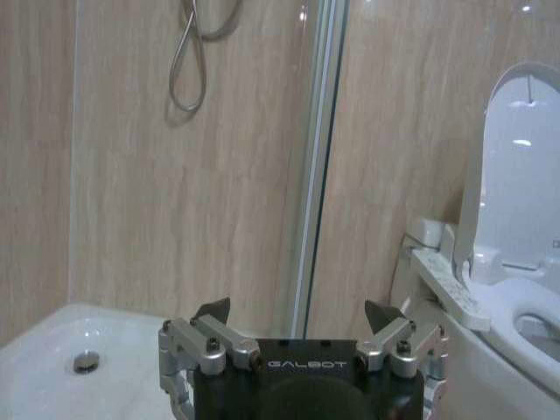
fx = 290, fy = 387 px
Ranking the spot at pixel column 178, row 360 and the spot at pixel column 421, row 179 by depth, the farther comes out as the spot at pixel column 421, row 179.
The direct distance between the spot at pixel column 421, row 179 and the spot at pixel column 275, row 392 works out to 1.09 meters.
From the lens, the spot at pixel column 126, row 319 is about 1.01 meters away.
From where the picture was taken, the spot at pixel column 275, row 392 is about 0.12 meters away.
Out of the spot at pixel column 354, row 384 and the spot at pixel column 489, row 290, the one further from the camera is the spot at pixel column 489, row 290.
